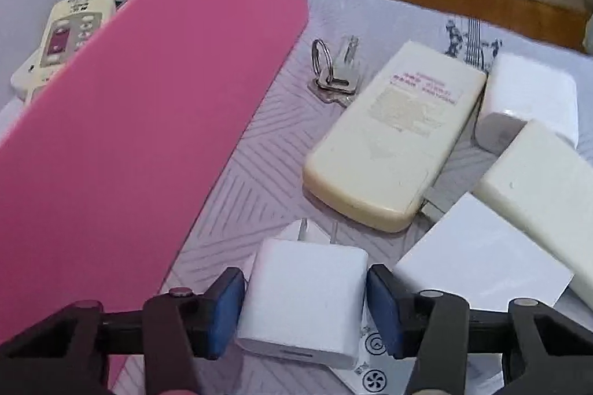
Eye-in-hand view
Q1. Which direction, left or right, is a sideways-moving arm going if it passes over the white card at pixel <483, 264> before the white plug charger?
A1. left

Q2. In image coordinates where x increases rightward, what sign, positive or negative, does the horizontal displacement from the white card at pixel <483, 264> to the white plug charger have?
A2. negative

